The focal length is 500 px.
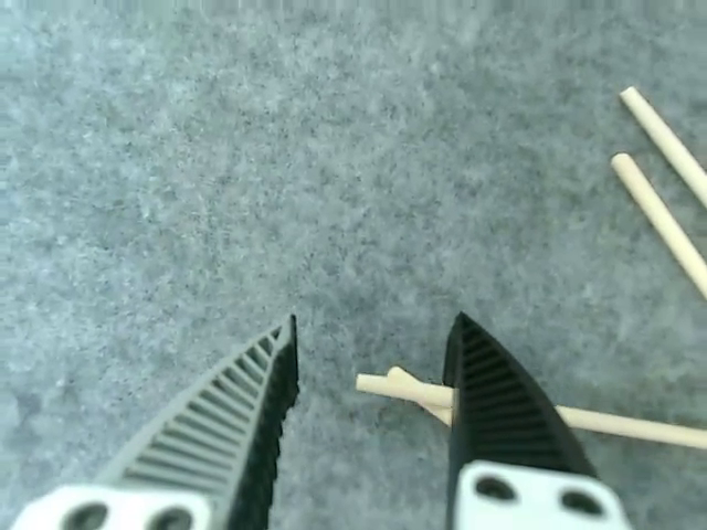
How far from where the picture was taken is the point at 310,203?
17.4 centimetres

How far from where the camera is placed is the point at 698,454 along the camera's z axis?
0.159 meters

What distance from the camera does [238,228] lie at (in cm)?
17.4

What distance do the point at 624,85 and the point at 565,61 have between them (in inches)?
0.86

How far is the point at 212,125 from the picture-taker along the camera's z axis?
177 mm

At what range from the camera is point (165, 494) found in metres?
0.075

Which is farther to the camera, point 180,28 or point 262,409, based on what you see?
point 180,28

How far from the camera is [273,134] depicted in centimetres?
17.6

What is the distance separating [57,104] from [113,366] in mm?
96

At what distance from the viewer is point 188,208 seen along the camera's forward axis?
0.575 ft

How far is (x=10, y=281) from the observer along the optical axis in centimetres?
17.6

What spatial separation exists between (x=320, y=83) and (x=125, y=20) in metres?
0.075

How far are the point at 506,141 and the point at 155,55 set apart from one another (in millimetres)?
129

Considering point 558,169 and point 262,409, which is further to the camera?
point 558,169

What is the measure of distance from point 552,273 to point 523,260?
1.1 centimetres

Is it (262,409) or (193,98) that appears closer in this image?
(262,409)

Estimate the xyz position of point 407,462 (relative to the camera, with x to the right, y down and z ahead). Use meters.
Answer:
(0.018, 0.065, 0.167)

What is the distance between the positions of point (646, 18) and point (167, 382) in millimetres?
210

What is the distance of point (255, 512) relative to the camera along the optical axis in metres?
0.090

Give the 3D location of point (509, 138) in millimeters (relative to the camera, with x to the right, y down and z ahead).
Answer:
(54, -45, 173)

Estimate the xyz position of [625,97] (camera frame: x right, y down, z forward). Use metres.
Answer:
(0.093, -0.058, 0.170)
